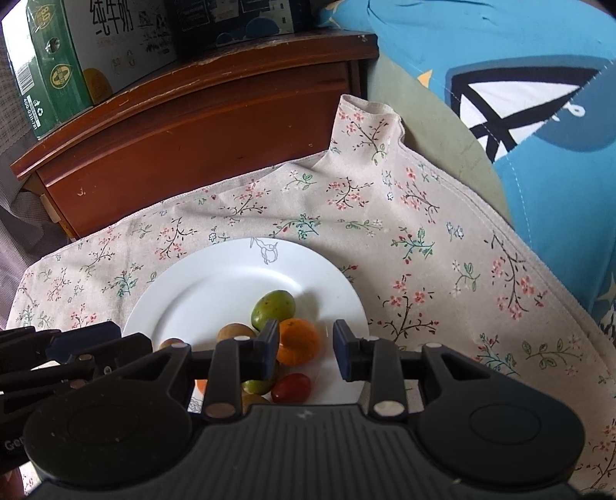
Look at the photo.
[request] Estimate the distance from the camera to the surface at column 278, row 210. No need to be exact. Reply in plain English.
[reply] The distance between the camera and the surface at column 278, row 210 comes out to 307 mm.
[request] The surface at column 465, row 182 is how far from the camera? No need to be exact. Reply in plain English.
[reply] The surface at column 465, row 182 is at a depth of 174 mm.
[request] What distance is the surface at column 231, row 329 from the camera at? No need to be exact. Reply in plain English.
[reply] Seen from the camera, the surface at column 231, row 329 lies at a depth of 190 mm.
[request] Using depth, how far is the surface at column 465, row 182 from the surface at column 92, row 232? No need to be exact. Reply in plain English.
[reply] The direct distance between the surface at column 465, row 182 and the surface at column 92, row 232 works out to 465 mm.
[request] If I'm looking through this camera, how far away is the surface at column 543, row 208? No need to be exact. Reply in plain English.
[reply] The surface at column 543, row 208 sits 106 mm from the camera.
